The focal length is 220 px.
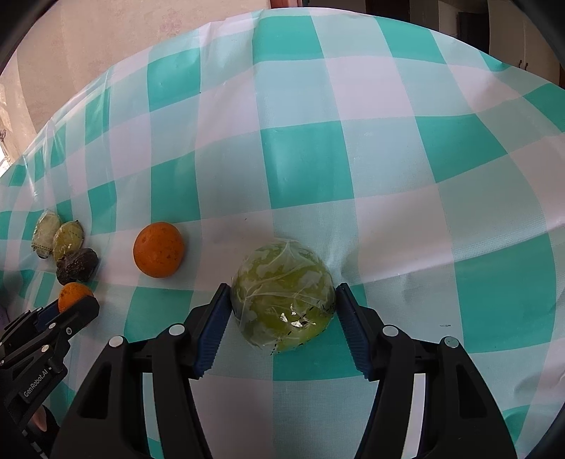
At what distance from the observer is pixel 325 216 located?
14.0cm

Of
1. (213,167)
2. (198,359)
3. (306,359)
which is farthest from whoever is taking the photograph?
(213,167)

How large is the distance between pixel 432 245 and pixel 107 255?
0.26 metres

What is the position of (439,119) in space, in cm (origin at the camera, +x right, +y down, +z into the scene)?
(11.4, -8.4, 11.3)

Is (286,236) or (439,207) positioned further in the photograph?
(286,236)

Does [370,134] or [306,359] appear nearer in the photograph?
[306,359]

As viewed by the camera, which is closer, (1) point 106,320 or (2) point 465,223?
(2) point 465,223

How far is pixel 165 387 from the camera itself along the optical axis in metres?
0.04

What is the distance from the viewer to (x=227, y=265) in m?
0.14

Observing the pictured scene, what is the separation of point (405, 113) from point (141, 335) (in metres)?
0.24

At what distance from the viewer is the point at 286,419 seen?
8.3cm

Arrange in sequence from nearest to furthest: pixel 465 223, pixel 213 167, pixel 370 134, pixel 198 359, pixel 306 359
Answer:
1. pixel 198 359
2. pixel 465 223
3. pixel 306 359
4. pixel 370 134
5. pixel 213 167

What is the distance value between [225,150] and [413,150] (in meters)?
0.13

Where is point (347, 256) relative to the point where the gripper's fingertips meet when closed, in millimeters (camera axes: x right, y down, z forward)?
(39, -22, 5)

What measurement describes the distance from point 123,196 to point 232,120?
0.14m

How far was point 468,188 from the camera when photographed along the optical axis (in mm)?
87

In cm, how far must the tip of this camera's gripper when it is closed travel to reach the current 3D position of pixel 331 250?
4.0

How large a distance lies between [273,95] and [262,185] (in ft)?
0.22

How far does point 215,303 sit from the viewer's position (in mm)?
93

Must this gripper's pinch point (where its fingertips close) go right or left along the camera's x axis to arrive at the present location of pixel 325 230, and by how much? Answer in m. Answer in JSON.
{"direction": "right", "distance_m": 0.026}

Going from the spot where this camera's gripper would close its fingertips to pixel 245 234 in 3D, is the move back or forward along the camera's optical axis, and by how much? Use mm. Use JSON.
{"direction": "forward", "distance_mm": 21}

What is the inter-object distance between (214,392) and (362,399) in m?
0.08

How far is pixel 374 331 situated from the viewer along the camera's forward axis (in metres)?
0.07

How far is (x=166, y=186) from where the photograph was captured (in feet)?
0.54

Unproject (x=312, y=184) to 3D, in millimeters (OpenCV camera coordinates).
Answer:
(19, -33, 141)

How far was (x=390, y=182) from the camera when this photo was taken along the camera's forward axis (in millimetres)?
128

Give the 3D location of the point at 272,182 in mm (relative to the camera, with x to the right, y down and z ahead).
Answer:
(-8, -35, 146)
